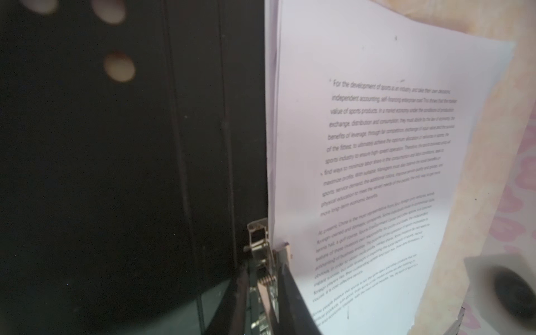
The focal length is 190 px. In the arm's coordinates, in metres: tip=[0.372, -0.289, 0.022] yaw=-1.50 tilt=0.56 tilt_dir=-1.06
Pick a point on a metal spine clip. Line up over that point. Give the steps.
Metal spine clip: pixel (261, 246)
Going straight down, the gripper lands at: (253, 265)
Gap right in the image ≈ 0.007 m
Gap up in the image ≈ 0.006 m
Image right, in the arm's axes = (cos(yaw), sin(yaw)) = (cos(-1.50), sin(-1.50)) = (0.071, -0.997)
Image up, in the arm's axes = (-sin(yaw), cos(yaw)) = (0.997, 0.071)
Move = gap right × image right + gap up × image up = 0.007 × (0.071, -0.997) + 0.006 × (0.997, 0.071) = (0.006, -0.007) m
Target = tip + move = (0.372, -0.289) + (0.006, -0.007) = (0.378, -0.296) m
Length of the move = √(0.006² + (-0.007)²) = 0.009 m
Lined up to begin with (within 0.02 m)? 0.009 < 0.02, so yes
